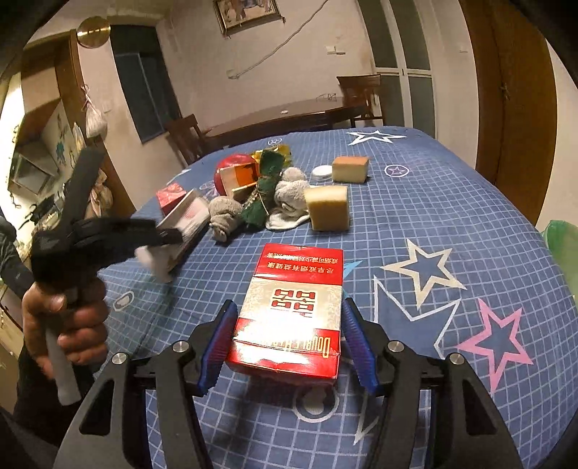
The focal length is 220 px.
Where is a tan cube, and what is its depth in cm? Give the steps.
Pixel: (328, 206)
Opposite edges: (325, 186), (328, 231)
Size in pixels = √((328 − 325)² + (231 − 186)²) = 45 px
Real size ≈ 4.6 cm
Distance = focal length × real size ÷ size in pixels = 220 × 4.6 ÷ 45 = 22.5 cm
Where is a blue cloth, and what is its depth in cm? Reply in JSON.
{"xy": [426, 206], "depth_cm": 22.2}
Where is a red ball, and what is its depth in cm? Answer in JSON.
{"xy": [237, 158], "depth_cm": 31.9}
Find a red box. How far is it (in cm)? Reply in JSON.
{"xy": [285, 337], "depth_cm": 10.3}
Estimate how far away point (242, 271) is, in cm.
21.2
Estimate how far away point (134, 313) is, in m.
0.197
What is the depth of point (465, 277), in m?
0.139
